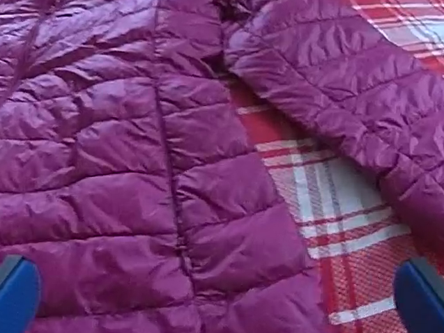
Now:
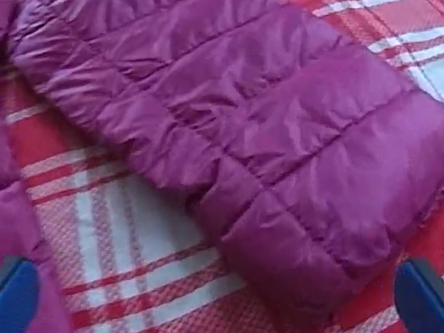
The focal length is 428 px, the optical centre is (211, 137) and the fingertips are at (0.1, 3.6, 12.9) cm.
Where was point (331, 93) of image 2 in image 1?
out of view
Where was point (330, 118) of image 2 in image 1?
out of view
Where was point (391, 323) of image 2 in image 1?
out of view
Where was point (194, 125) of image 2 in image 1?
[378, 133]
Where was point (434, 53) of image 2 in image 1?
out of view
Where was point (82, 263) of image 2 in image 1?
[300, 210]
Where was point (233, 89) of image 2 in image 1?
[400, 117]
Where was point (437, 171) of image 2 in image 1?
out of view
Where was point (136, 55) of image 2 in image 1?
[332, 84]
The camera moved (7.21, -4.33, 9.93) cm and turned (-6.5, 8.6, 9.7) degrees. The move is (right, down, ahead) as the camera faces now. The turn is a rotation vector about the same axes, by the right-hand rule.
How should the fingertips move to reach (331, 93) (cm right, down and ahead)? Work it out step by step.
Same point in image 1: out of view, so can't triangulate
Estimated depth ≈ 17.7 cm
Right of the camera ≈ 5.1 cm
Down from the camera ≈ -1.9 cm
From the fingertips = (right, down, depth) − fingertips = (5.1, -1.9, 17.7) − (0.1, 3.6, 12.9) = (5.0, -5.5, 4.8) cm
Is that point where the fingertips would close? no
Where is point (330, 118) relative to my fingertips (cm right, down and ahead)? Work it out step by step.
Same point in image 1: out of view, so can't triangulate
Estimated depth ≈ 16.6 cm
Right of the camera = (x − centre x) × depth ÷ focal length = (330 − 211) × 16.6 ÷ 428 = 4.6 cm
Down from the camera = (y − centre y) × depth ÷ focal length = (118 − 137) × 16.6 ÷ 428 = -0.7 cm
From the fingertips = (right, down, depth) − fingertips = (4.6, -0.7, 16.6) − (0.1, 3.6, 12.9) = (4.5, -4.3, 3.7) cm
Is that point where the fingertips would close? no
